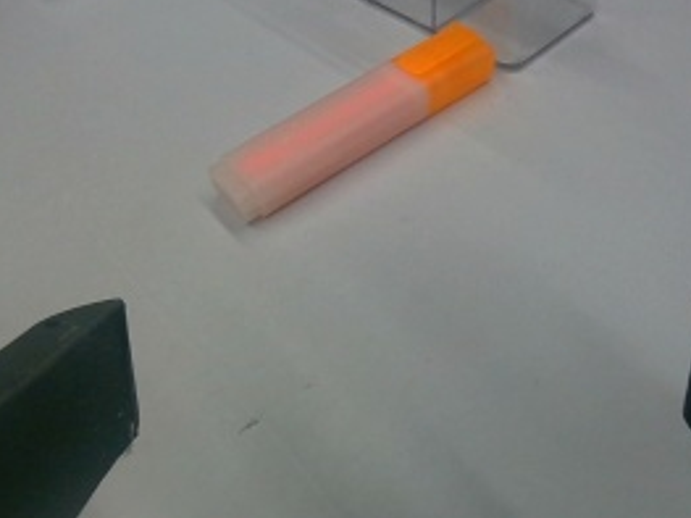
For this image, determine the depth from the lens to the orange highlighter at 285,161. 0.190 meters
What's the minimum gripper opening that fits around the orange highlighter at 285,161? 0.025 meters
